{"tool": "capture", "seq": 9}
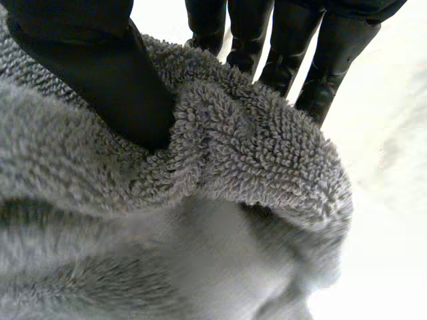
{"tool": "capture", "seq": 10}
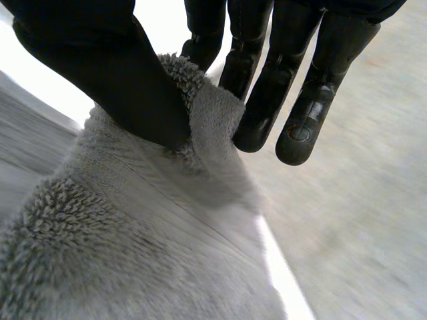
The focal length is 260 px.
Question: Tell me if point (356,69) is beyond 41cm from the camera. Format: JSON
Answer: {"result": true}

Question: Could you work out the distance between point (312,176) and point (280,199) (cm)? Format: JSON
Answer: {"result_cm": 8.9}

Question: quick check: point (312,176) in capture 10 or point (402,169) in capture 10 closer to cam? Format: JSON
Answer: {"result": "point (402,169) in capture 10"}

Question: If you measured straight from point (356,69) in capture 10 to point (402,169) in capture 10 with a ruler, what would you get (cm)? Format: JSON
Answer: {"result_cm": 26.3}

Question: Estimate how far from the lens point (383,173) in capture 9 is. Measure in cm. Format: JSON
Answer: {"result_cm": 56.0}

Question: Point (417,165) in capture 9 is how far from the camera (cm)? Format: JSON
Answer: {"result_cm": 52.2}

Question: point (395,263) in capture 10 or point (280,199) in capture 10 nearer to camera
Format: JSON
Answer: {"result": "point (395,263) in capture 10"}

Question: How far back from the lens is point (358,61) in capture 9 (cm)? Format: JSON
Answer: {"result_cm": 60.3}

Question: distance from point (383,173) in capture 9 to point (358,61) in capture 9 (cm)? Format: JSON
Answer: {"result_cm": 26.0}

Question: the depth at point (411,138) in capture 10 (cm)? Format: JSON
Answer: {"result_cm": 51.3}

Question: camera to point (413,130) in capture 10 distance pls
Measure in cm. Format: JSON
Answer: {"result_cm": 51.6}

